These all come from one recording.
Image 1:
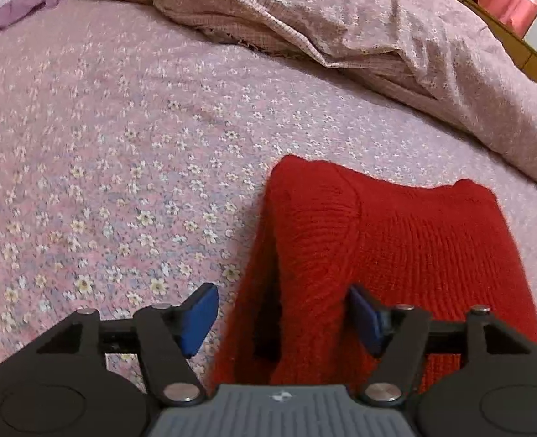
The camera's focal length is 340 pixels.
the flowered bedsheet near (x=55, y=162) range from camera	9.0 inches
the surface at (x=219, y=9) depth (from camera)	17.1 inches
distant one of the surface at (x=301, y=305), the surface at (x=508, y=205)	The surface at (x=508, y=205)
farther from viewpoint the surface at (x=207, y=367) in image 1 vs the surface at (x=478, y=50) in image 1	The surface at (x=478, y=50) in image 1
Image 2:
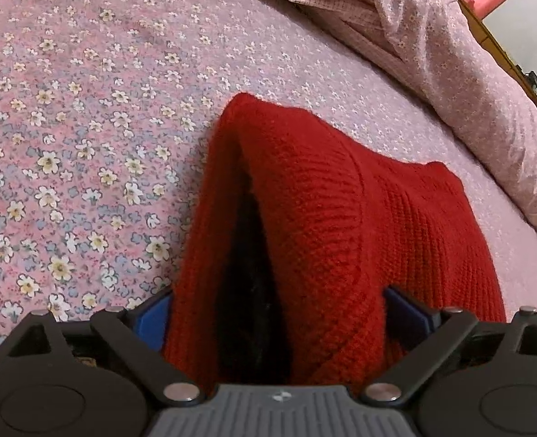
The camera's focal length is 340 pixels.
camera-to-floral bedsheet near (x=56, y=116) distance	6.1 inches
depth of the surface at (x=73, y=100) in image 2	6.5 inches
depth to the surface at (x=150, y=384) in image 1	2.5 inches
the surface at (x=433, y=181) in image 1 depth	16.0 inches
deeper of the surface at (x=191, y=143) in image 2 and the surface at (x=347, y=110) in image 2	The surface at (x=347, y=110) in image 2
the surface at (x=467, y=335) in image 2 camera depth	3.1 inches
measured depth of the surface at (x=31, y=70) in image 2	6.1 inches
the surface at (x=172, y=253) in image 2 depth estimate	6.3 inches
